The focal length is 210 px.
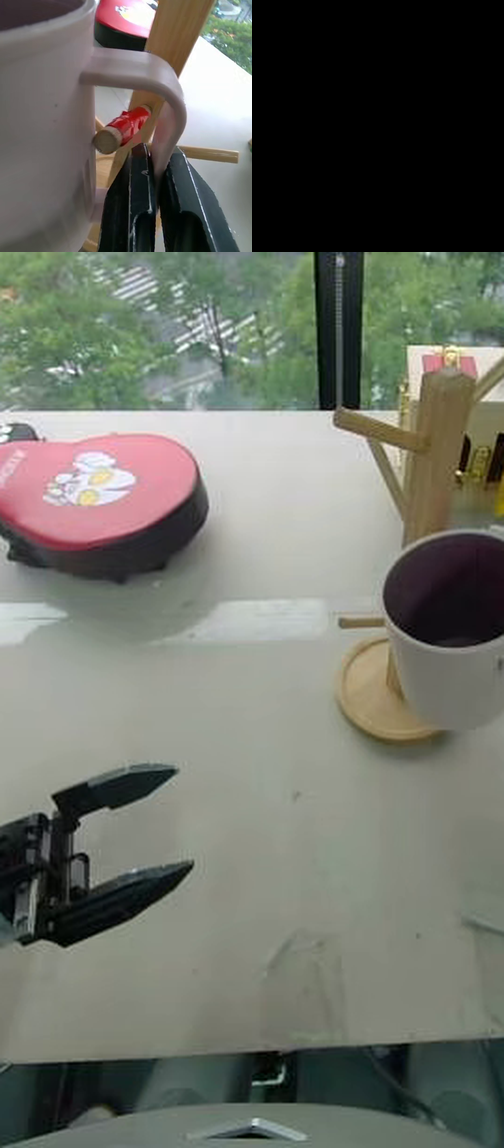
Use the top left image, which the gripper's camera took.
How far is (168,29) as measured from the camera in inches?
3.88

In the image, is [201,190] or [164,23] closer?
[201,190]

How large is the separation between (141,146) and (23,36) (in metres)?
0.056

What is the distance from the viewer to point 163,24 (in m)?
0.098

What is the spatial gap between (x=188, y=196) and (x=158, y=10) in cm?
8.2

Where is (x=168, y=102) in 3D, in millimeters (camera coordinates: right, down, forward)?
(13, -7, 62)

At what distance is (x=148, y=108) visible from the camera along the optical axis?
113 millimetres

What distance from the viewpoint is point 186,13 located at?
0.300 ft

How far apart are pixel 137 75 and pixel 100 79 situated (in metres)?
0.011

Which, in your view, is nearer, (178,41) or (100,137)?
(100,137)

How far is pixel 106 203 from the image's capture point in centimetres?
6.6

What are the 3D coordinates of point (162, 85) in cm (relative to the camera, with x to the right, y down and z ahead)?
(1.1, -1.2, 6.0)

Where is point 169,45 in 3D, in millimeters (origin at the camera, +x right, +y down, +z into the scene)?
(22, -40, 103)

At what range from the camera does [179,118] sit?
6.3 cm

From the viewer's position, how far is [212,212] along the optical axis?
0.196 feet

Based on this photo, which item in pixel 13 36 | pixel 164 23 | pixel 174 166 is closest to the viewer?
pixel 13 36

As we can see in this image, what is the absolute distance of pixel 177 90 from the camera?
6.2cm

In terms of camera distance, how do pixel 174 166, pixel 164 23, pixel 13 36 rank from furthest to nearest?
pixel 164 23
pixel 174 166
pixel 13 36

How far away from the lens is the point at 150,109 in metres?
0.115

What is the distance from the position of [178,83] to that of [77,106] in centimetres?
3.3

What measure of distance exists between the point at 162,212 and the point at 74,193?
3.7 cm

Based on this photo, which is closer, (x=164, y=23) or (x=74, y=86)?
(x=74, y=86)
